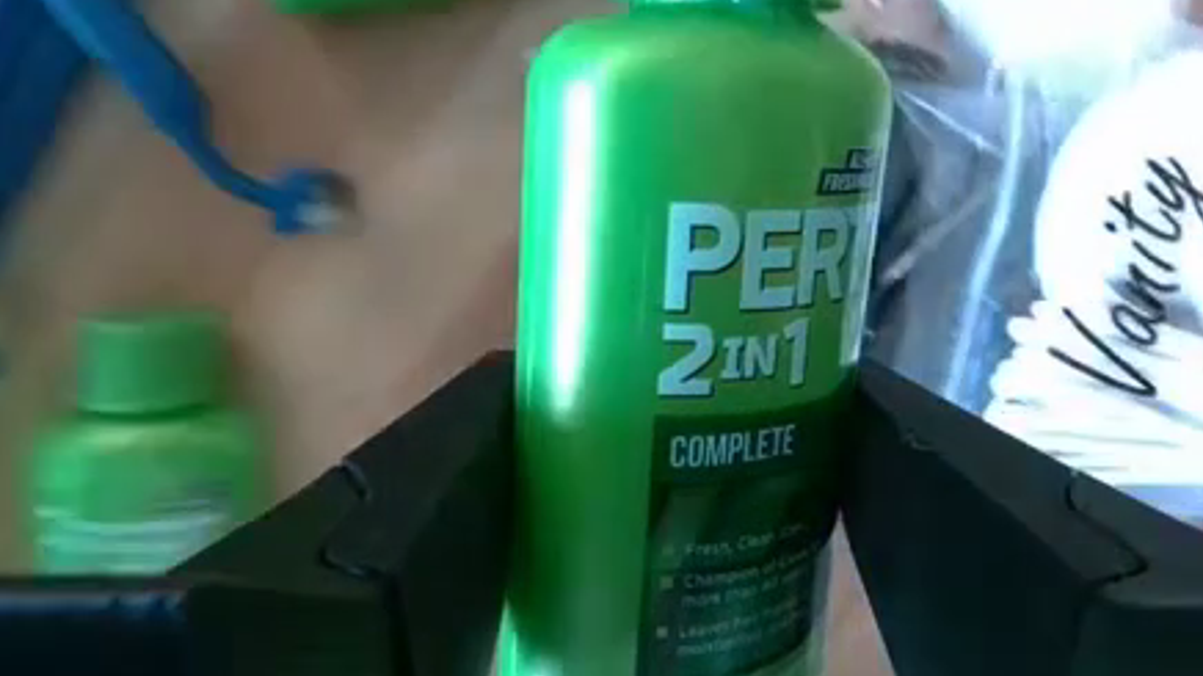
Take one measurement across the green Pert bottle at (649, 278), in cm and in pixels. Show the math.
True size ~ 3.4 cm
Endpoints: (521, 272), (866, 289)
Apparent size = sqrt((866 - 521)**2 + (289 - 272)**2) = 345 px
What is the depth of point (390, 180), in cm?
17.8
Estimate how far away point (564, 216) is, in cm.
8.3
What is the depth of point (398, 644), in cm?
6.2
